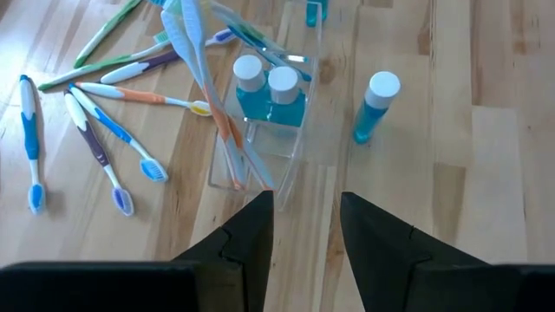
Q: What is the separation between the fingertips and the green toothbrush at (110,26) in millimetres?
A: 386 mm
Q: Figure out whether the blue-bristled toothbrush at (35,196) lies left or right of the hand.
A: Left
Q: Robot self-check: advance 250 mm in gripper direction; still short of the blue-bristled toothbrush at (35,196)?
A: No
